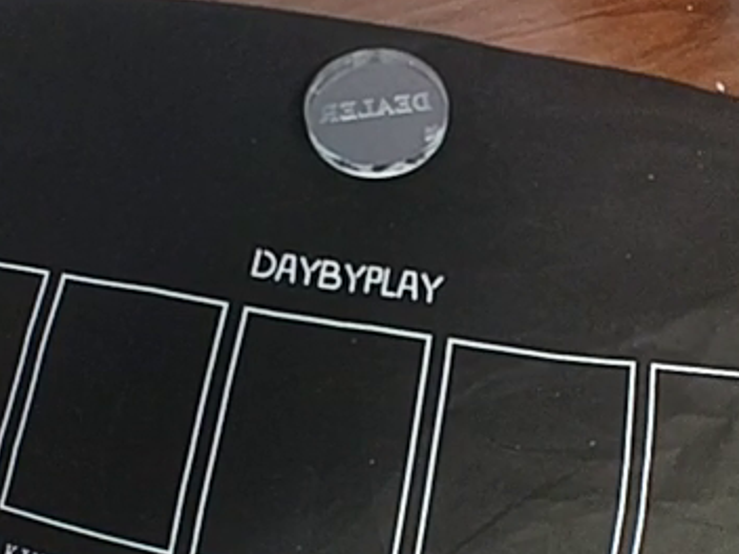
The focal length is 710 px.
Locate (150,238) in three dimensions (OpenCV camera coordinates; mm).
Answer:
(-87, -16, 271)

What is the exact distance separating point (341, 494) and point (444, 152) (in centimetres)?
14.1

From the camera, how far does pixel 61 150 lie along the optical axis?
28.5 centimetres

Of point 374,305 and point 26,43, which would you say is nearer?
point 374,305

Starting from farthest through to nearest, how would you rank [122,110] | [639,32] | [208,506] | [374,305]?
1. [639,32]
2. [122,110]
3. [374,305]
4. [208,506]

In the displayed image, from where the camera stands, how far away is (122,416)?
0.802ft

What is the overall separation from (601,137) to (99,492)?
0.245 metres

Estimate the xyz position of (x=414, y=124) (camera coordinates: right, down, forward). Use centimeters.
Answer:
(1.9, -6.3, 28.6)

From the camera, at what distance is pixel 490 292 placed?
0.263m

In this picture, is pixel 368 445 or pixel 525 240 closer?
pixel 368 445

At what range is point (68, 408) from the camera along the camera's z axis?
0.802 feet

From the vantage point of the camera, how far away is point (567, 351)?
9.99 inches

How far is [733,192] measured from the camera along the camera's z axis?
0.886ft

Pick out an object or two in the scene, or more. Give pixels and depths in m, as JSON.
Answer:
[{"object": "mat", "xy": [82, 145], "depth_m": 0.286}]

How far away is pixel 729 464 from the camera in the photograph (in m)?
0.233

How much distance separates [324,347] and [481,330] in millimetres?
58

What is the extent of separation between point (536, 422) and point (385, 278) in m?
0.078

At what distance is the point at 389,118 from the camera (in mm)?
287
